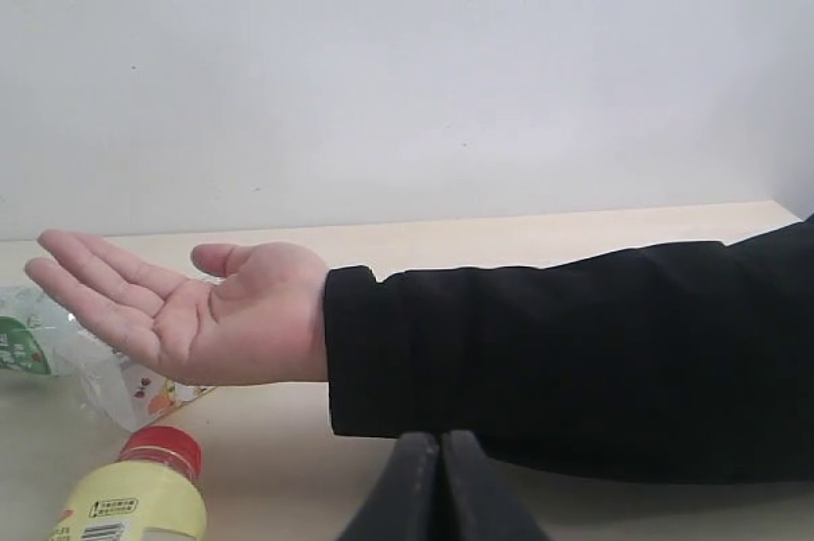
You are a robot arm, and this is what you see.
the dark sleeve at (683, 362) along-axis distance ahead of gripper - 15.3 cm
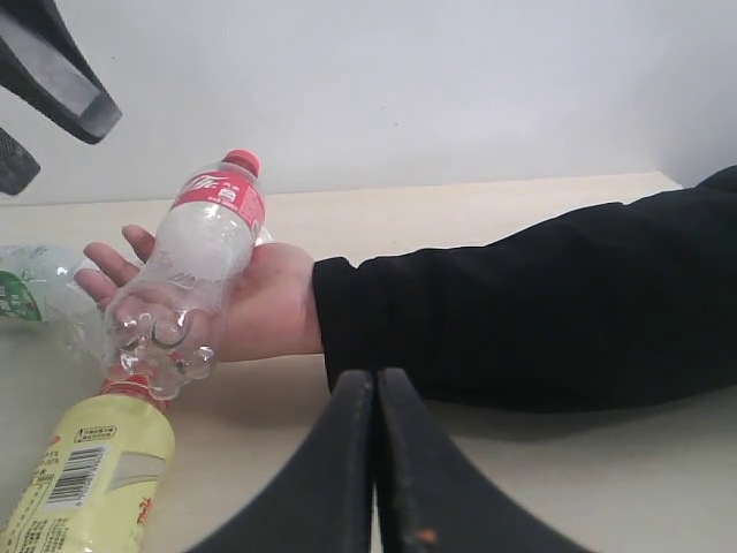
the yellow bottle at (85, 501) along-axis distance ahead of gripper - 10.1 cm
